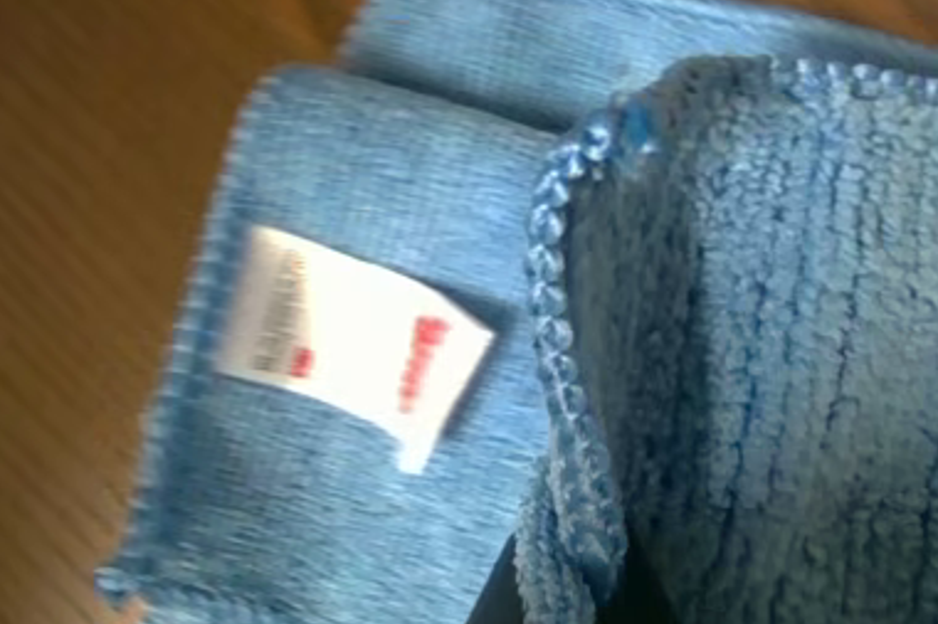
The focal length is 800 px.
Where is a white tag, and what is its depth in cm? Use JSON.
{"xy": [346, 341], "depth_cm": 12.1}
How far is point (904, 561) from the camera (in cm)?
11.5
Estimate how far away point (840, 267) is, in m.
0.114
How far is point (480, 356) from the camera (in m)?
0.117
